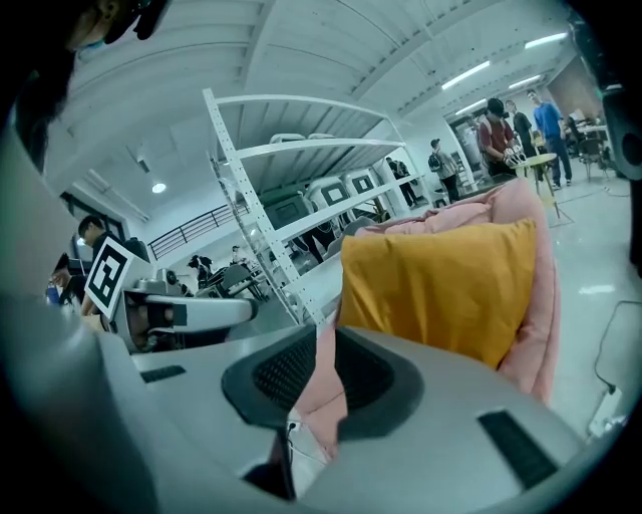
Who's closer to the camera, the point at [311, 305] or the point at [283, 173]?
The point at [311, 305].
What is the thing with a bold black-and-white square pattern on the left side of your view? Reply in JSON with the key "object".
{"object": "fiducial marker"}
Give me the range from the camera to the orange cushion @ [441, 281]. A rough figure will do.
Approximately 25cm.
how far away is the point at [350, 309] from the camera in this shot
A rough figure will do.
Approximately 43cm.
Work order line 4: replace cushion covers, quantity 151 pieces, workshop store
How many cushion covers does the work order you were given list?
151 pieces
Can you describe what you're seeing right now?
A mustard-yellow cushion and pink fabric sit close to the camera, with a white metal rack, a patterned marker and several people behind them in a large bright indoor space.
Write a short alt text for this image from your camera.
Fisheye view of a yellow cushion and pink fabric in a busy room with a white metal rack.
